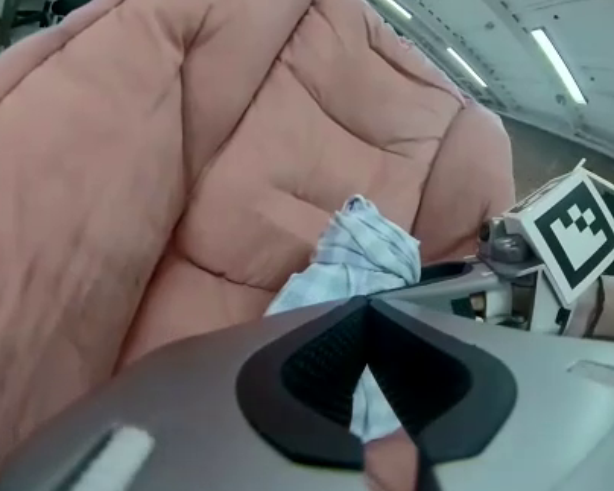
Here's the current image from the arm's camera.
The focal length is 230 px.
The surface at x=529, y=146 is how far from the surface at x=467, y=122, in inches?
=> About 187.7 inches
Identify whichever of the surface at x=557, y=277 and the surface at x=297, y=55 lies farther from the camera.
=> The surface at x=297, y=55
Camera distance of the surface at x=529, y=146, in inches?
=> About 109.1 inches
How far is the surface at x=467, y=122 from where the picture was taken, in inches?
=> About 14.1 inches
